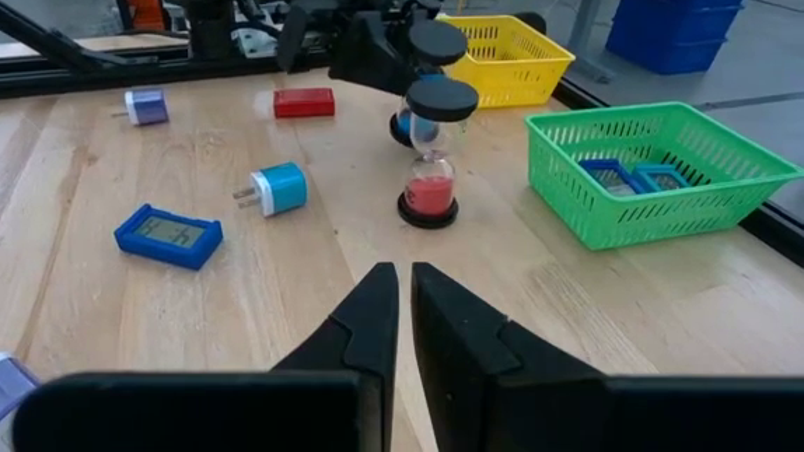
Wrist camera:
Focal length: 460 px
### For the blue-and-white plug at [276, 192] to end up at the red-sand hourglass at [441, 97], does it shift right or left?
A: left B: right
B

### To place the blue calculator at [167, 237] at the red-sand hourglass, which direction across the image would it travel, left or right?
A: left B: right
B

### From what you can see on screen, is the red-sand hourglass up or down from the blue-and-white plug?
A: down B: up
B

### To land on the red-sand hourglass, should the blue calculator move up or down on screen?
A: up B: down
A

